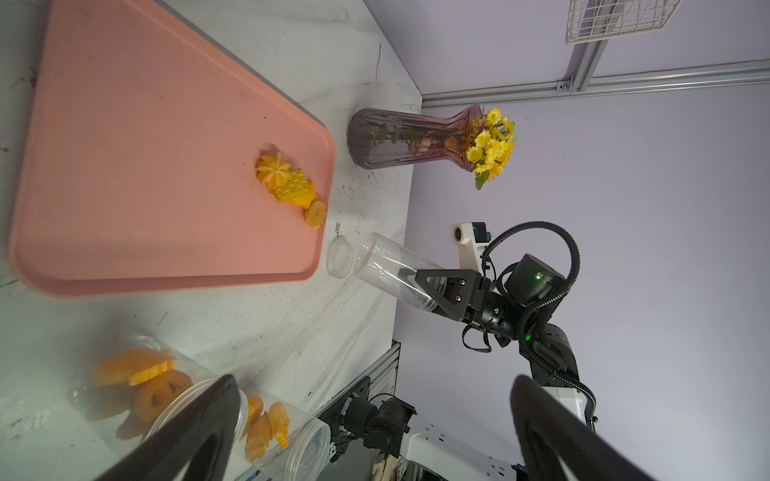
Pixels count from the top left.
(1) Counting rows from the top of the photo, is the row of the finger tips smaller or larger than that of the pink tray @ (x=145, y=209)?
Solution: Larger.
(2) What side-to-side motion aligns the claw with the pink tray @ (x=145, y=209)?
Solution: 20.2 cm to the left.
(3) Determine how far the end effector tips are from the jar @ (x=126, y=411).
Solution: 21.6 cm.
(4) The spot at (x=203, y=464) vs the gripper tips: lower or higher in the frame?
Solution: Lower.
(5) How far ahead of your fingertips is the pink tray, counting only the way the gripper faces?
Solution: 15.7 cm.
